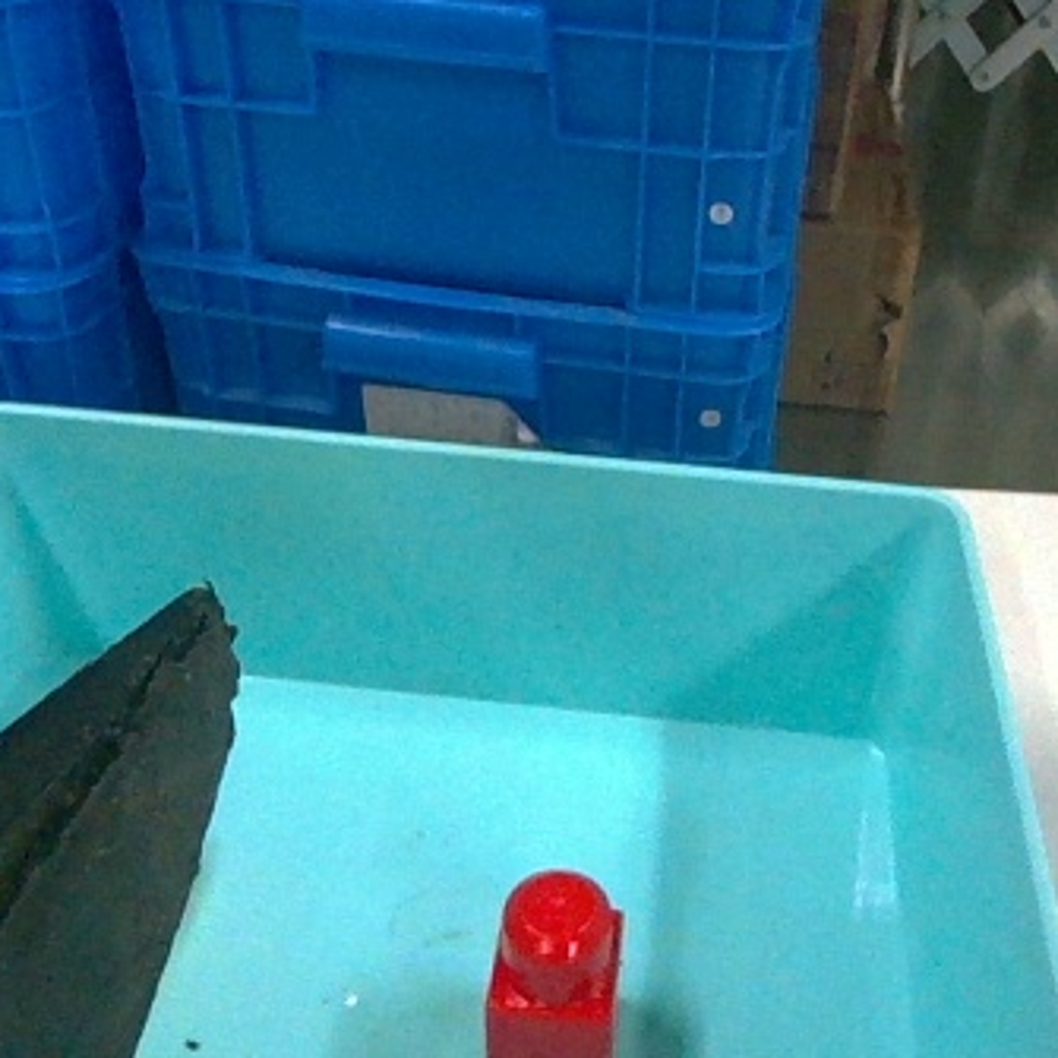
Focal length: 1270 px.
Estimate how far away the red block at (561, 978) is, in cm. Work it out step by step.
Physical size ≈ 3.1 cm
Endpoints: (492, 974), (618, 983)
Size in pixels = sqrt((618 - 492)^2 + (983 - 974)^2) = 126 px
Depth = focal length * physical size / size in pixels = 1270 * 3.1 / 126 = 31.2 cm
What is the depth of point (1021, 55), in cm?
143.7
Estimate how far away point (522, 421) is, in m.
0.62
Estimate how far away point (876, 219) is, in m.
1.02
